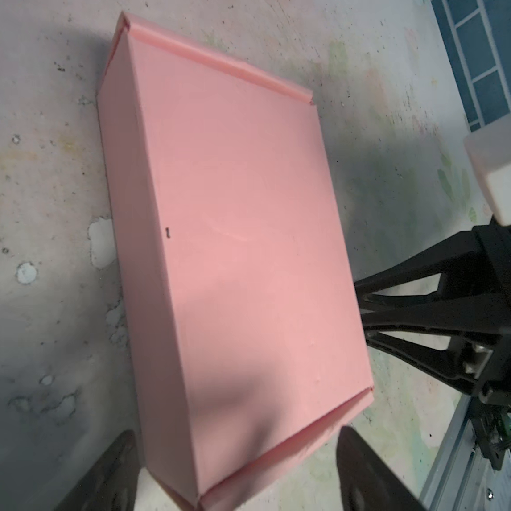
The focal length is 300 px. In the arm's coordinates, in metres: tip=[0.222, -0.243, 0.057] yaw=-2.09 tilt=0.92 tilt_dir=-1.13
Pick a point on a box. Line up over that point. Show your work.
Box: pixel (251, 357)
Spot straight below the gripper: (228, 441)
Gap right in the image ≈ 0.011 m
Gap up in the image ≈ 0.023 m
Image right, in the arm's axes = (cos(yaw), sin(yaw)) = (cos(-2.09), sin(-2.09)) = (-0.496, -0.868)
Image up, in the arm's axes = (-sin(yaw), cos(yaw)) = (0.868, -0.496)
Move = gap right × image right + gap up × image up = 0.011 × (-0.496, -0.868) + 0.023 × (0.868, -0.496) = (0.015, -0.021) m
Target = tip + move = (0.222, -0.243) + (0.015, -0.021) = (0.237, -0.264) m
Distance to move = √(0.015² + (-0.021)²) = 0.026 m
Already lined up (within 0.02 m)? 0.026 ≥ 0.02, so no
